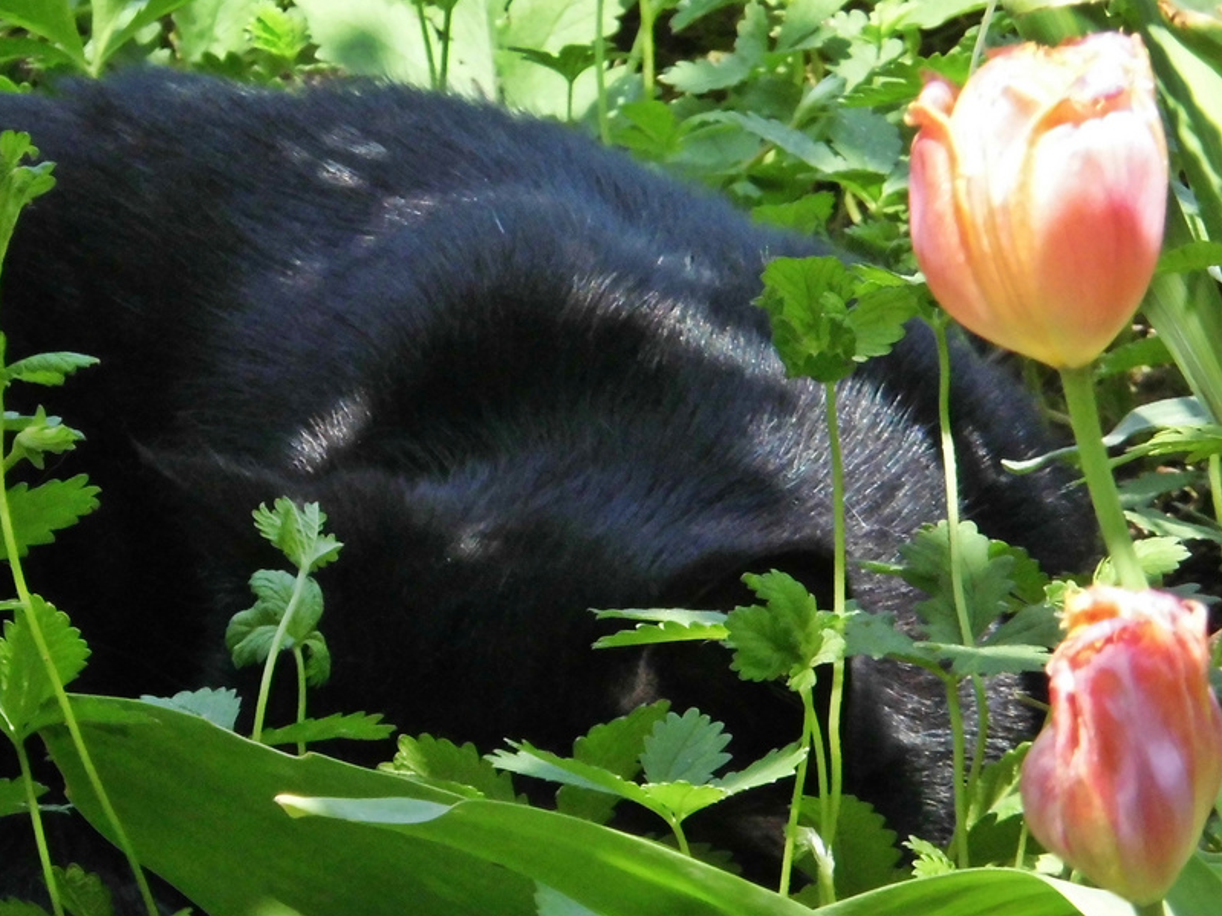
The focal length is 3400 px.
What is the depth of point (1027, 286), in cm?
54.8
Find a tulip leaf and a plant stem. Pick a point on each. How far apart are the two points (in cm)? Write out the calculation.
Tulip leaf: pixel (606, 873), depth ~ 70.3 cm
Plant stem: pixel (841, 600), depth ~ 79.6 cm
Offset in the image plane ~ 8.4 cm
Depth offset = 79.6 - 70.3 = 9.3 cm
Distance = sqrt(offset in the image plane**2 + depth offset**2) = sqrt(8.4**2 + 9.3**2) = 12.5 cm
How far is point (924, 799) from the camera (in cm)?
102.4
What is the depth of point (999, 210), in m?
0.549
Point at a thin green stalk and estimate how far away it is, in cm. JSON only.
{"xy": [965, 615], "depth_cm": 78.2}
